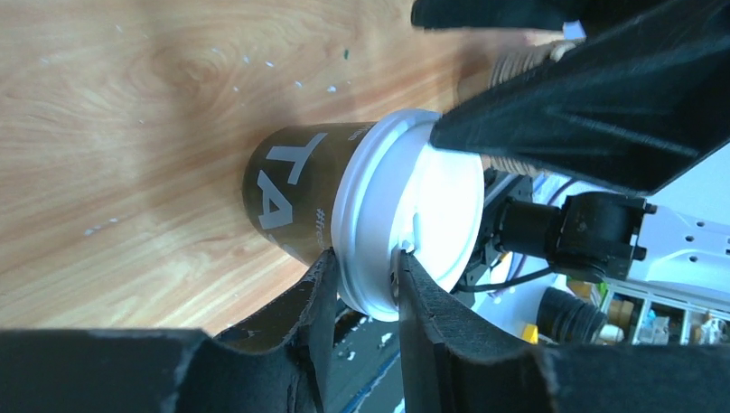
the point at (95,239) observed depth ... 159 millimeters
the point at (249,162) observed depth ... 206 millimeters
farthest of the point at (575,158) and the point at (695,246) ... The point at (695,246)
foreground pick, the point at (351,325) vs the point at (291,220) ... The point at (291,220)
